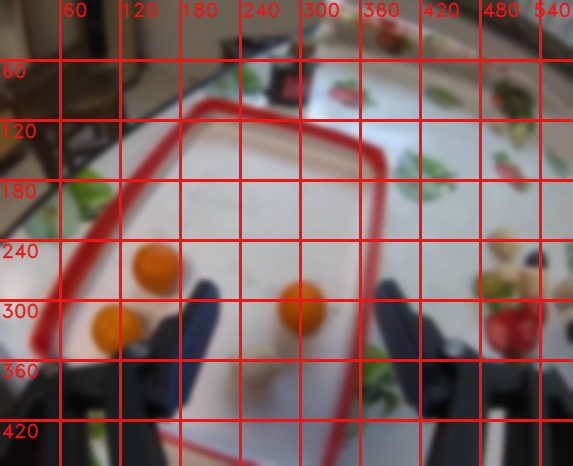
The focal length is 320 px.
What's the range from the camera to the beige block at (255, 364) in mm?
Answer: 179 millimetres from the camera.
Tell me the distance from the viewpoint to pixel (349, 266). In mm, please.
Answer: I'd say 257 millimetres.
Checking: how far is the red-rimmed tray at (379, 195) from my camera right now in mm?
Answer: About 281 millimetres from the camera.
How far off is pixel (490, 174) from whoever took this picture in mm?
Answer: 366 millimetres.
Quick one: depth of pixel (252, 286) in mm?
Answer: Looks like 234 millimetres.
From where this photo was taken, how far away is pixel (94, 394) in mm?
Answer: I'd say 64 millimetres.
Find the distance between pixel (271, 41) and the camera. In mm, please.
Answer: Depth: 1159 millimetres.
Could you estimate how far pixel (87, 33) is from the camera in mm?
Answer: The depth is 1272 millimetres.
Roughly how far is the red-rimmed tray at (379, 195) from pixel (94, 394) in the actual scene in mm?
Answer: roughly 267 millimetres
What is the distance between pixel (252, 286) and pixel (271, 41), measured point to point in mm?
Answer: Roughly 1249 millimetres.
